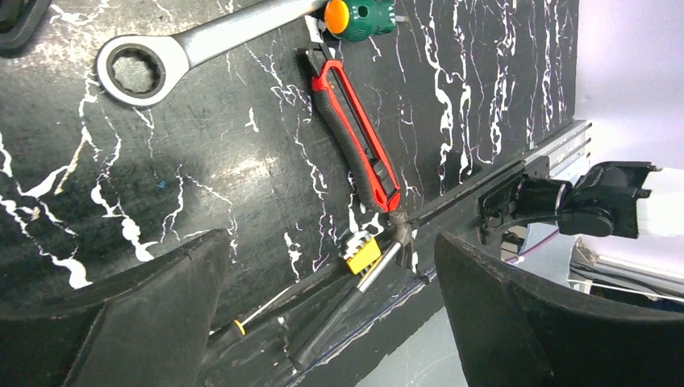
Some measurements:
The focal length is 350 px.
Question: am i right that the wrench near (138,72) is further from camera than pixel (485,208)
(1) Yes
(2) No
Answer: 2

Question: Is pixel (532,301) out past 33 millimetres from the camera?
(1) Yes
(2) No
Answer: 1

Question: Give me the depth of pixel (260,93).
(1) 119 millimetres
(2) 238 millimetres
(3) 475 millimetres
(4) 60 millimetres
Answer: 2

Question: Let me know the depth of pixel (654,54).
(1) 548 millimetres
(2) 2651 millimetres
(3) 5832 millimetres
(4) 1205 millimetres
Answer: 1

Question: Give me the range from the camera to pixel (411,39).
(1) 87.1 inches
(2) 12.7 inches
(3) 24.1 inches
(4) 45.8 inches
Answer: 2

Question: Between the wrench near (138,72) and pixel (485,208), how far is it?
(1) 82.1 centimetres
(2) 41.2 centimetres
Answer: 2

